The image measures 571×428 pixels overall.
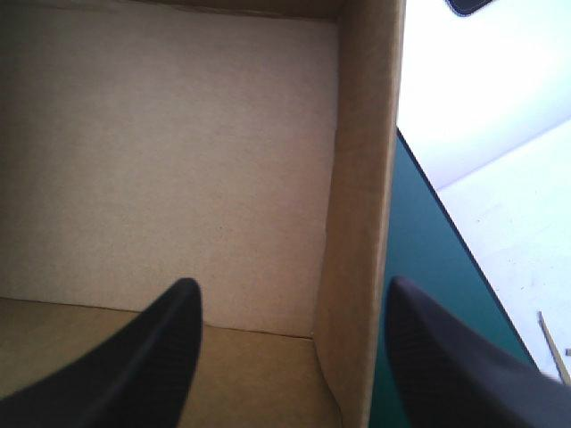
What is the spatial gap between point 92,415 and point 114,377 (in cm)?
1.2

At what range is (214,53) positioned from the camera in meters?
0.260

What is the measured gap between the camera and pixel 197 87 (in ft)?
0.855

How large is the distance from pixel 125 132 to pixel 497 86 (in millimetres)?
263

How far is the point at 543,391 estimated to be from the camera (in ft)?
0.224

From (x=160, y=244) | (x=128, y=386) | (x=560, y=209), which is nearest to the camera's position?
(x=128, y=386)

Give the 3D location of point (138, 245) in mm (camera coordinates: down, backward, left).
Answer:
(31, -258, 85)

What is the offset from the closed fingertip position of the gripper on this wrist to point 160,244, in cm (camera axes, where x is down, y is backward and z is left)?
(-0.2, -13.5, 7.4)

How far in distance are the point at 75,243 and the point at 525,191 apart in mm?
305

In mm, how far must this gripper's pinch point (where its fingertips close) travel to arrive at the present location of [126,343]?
49

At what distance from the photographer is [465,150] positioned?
0.328 m

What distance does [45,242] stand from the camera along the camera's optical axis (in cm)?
26.1

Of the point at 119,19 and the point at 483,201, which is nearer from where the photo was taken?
the point at 119,19

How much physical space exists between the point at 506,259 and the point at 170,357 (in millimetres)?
290

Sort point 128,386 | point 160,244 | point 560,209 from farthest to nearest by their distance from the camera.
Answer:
point 560,209 → point 160,244 → point 128,386

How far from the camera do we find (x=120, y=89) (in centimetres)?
26.3

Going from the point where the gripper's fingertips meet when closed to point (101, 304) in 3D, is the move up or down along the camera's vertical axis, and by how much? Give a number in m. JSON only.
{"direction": "down", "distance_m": 0.033}

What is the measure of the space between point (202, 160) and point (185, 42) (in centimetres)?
7.1

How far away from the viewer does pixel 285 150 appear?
258mm

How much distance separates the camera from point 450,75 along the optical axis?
12.96 inches

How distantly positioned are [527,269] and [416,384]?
26.4 cm

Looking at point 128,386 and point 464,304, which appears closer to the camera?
point 128,386

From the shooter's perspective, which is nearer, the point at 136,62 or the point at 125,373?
the point at 125,373

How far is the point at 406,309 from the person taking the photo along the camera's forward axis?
0.102m

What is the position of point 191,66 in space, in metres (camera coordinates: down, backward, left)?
(-0.075, -0.261, 0.055)

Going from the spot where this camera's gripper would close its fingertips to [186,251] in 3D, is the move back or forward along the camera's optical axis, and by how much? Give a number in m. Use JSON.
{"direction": "forward", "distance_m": 0.134}

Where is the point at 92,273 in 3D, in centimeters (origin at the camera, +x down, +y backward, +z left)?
(4.7, -25.9, 11.2)
